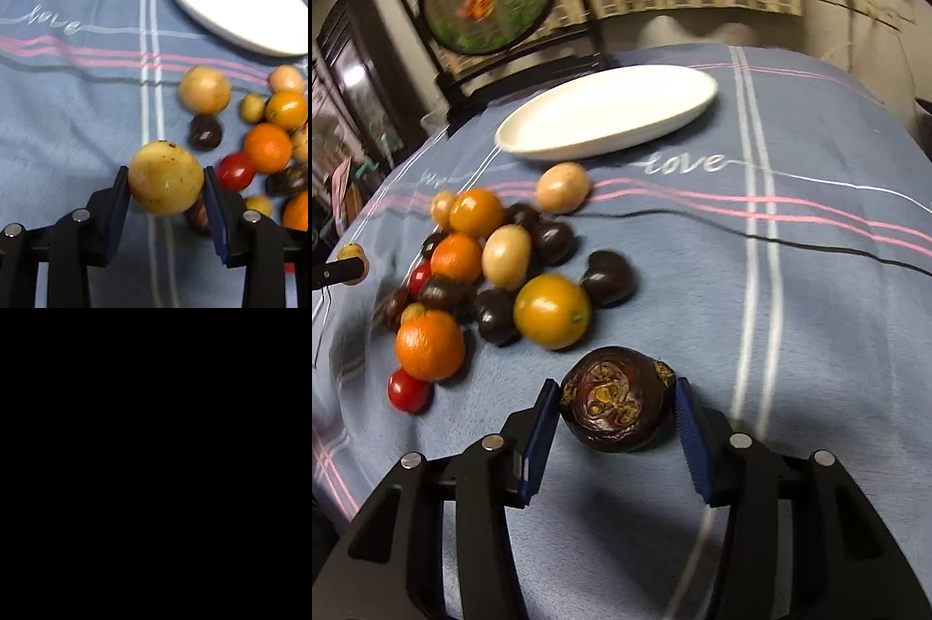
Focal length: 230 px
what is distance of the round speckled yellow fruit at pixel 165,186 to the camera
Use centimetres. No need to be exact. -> 10 centimeters.
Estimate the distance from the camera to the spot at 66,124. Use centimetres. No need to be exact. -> 18 centimeters.
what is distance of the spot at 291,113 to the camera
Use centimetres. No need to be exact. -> 17 centimeters.
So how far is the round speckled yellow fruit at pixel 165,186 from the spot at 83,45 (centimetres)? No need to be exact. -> 19 centimeters.
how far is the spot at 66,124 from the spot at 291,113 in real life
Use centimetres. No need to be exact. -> 19 centimeters.
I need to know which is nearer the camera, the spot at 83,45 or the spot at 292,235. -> The spot at 292,235.
